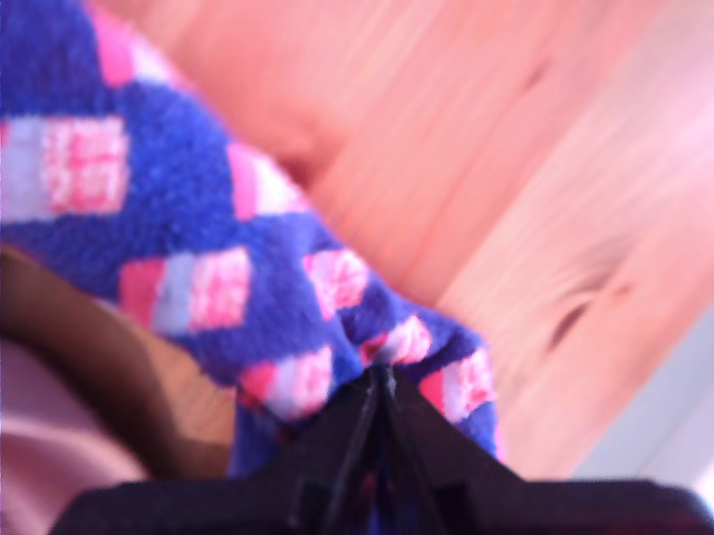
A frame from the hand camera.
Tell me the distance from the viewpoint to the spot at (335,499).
74 mm

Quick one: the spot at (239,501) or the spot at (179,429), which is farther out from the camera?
the spot at (179,429)

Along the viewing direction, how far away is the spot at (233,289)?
98 mm

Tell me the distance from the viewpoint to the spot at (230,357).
98 mm

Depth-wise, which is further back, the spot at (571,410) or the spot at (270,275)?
the spot at (571,410)

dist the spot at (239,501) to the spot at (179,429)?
138 mm

